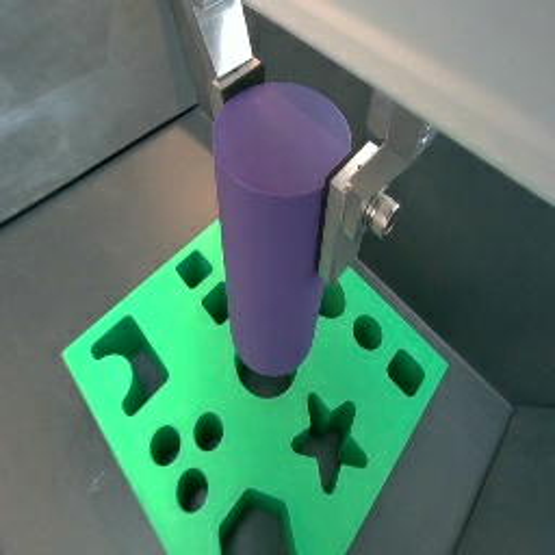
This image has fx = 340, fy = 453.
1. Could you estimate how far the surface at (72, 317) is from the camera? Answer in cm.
34.3
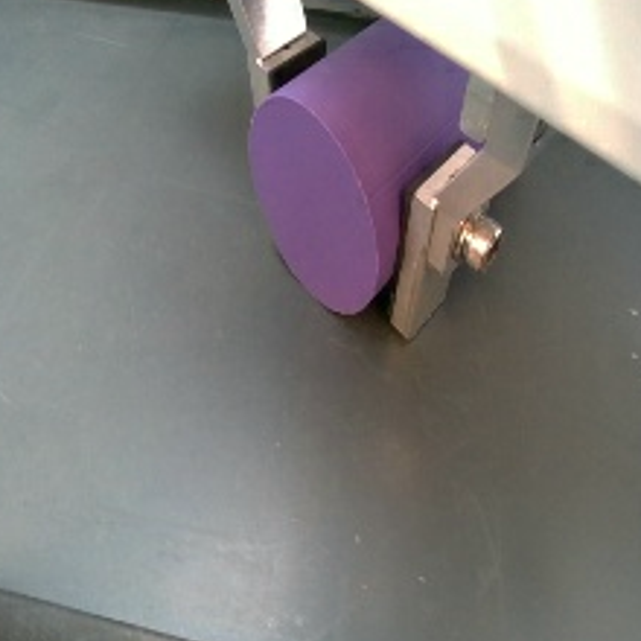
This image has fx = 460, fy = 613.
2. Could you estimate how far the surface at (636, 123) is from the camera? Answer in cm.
6.1
